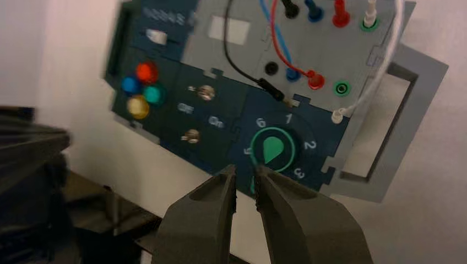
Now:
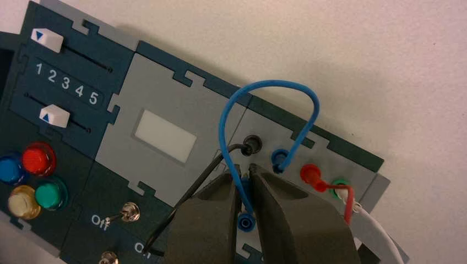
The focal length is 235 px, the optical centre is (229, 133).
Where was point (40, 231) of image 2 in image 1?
[147, 127]
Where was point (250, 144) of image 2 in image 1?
[289, 12]
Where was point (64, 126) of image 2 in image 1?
[164, 43]
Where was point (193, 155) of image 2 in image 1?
[248, 36]
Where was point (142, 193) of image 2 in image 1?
[214, 76]
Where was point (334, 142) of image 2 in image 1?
out of view
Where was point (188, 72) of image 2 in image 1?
out of view
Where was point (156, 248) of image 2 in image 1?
[225, 117]
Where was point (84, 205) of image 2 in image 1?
[175, 98]
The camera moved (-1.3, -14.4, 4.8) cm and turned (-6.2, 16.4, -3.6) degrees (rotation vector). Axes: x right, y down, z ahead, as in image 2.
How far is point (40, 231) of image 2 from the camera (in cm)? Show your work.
Same point in image 1: (147, 127)
Lens distortion: small
Corrected for the turn = (147, 127) rotated by (6.2, -16.4, 3.6) degrees = (61, 90)
Disparity in y = 90 − 231 = -141 px
Pixels from centre = 90 − 133 = -43 px
Depth = (focal length × move down − pixels from centre × move ahead) / disparity = (235 × (-14.4) − (-43) × 4.8) / (-141) = (-3384 − (-206.4)) / (-141) = -3177.6 / (-141) = 22.5 cm
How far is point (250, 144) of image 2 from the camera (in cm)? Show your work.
Same point in image 1: (289, 12)
Lens distortion: small
Corrected for the turn = (289, 12) rotated by (6.2, -16.4, 3.6) degrees = (230, -15)
Disparity in y = -15 − 144 = -159 px
Pixels from centre = -15 − 133 = -148 px
Depth = (focal length × move down − pixels from centre × move ahead) / disparity = (235 × (-14.4) − (-148) × 4.8) / (-159) = (-3384 − (-710.4)) / (-159) = -2673.6 / (-159) = 16.8 cm
